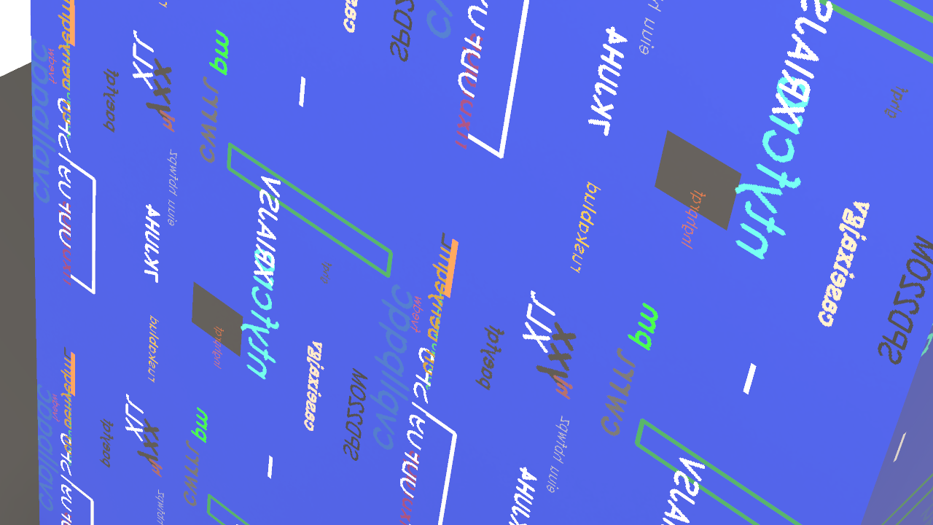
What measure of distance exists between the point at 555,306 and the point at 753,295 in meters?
0.041

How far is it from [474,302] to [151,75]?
76mm

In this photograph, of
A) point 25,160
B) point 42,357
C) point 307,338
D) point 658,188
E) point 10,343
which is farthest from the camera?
point 25,160

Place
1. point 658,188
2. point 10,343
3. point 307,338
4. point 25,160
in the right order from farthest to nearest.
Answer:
point 25,160
point 10,343
point 307,338
point 658,188

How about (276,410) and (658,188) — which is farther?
(276,410)

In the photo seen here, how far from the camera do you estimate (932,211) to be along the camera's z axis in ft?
0.935

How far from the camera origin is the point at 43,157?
42.5 centimetres

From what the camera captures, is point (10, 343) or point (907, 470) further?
point (10, 343)

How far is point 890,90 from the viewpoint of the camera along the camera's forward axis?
281 mm

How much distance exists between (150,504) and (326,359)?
86 mm

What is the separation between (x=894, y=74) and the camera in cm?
27.9

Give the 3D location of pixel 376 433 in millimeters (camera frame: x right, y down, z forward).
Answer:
(-16, 31, 393)

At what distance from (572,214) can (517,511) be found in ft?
0.221

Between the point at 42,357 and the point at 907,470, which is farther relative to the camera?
the point at 42,357

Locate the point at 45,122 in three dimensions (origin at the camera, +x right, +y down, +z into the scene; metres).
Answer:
(-0.081, -0.027, 0.418)

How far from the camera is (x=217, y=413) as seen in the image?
42.6cm

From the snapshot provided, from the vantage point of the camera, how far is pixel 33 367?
571mm

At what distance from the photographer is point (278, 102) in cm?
36.7

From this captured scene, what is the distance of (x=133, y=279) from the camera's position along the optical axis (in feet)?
1.389

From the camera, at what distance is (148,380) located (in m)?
0.437

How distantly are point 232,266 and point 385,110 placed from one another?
0.063 metres

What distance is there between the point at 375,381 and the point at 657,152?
3.64 inches

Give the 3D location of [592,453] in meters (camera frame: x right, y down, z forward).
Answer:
(0.021, 0.031, 0.355)
